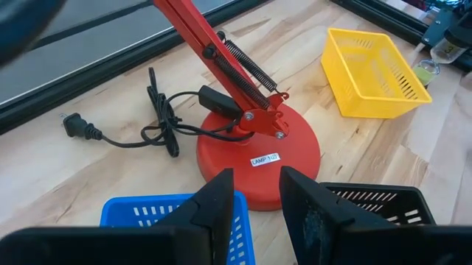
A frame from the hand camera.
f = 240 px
To blur out the yellow tray near (x=379, y=90) for privacy, which half of the image can stay sharp, right or left?
[1] right [2] left
Answer:
2
Which side should I shove the yellow tray near (x=379, y=90) from, right or left, so it slides out of the frame across the more distant side edge?
[1] right [2] left
Answer:
1
